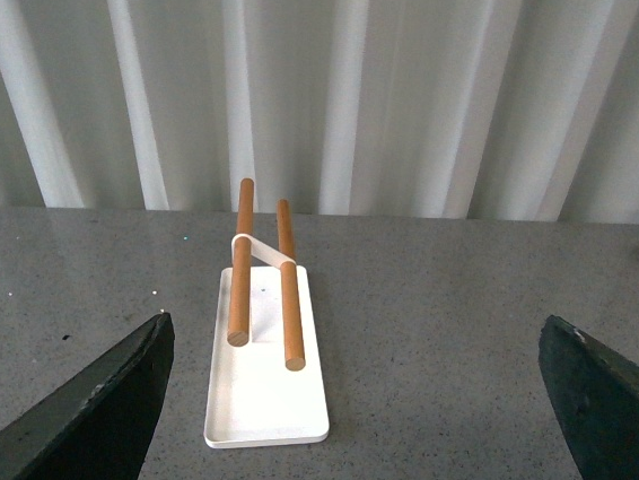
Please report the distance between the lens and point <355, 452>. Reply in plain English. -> I'd say 15.1 inches.
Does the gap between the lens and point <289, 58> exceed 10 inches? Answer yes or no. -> Yes.
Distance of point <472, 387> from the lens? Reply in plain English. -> It's about 17.8 inches away.
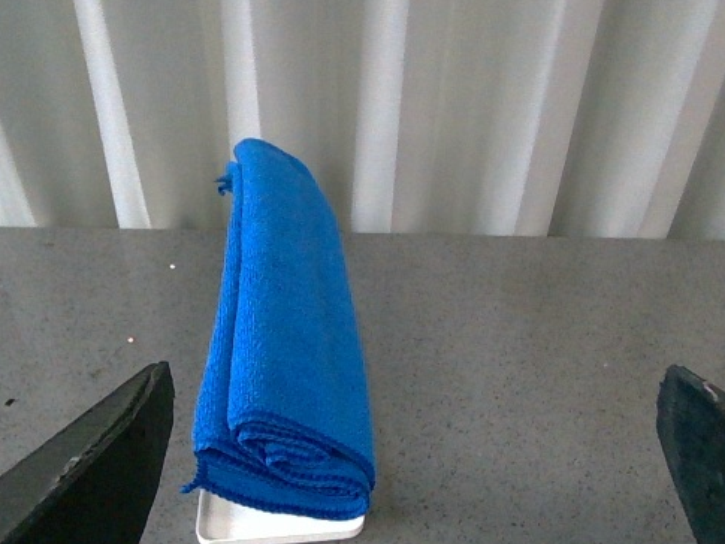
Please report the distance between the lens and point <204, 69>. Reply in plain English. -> I'd say 25.6 inches.
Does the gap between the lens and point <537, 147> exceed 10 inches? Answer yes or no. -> Yes.
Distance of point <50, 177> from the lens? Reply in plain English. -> It's about 27.4 inches away.
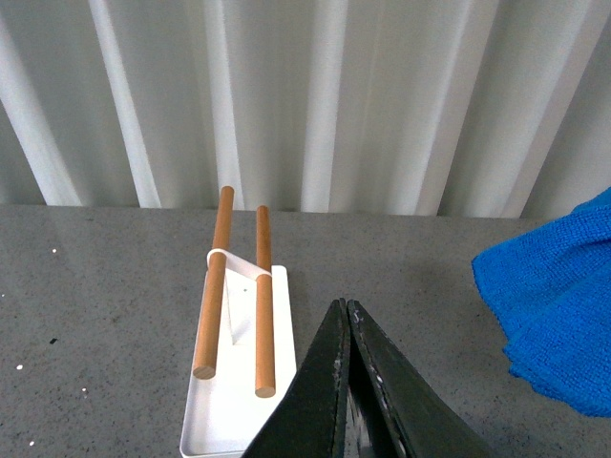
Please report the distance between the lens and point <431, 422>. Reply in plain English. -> I'd say 2.4 inches.
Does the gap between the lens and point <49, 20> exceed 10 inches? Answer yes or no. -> Yes.
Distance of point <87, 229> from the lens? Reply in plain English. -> It's about 23.7 inches away.
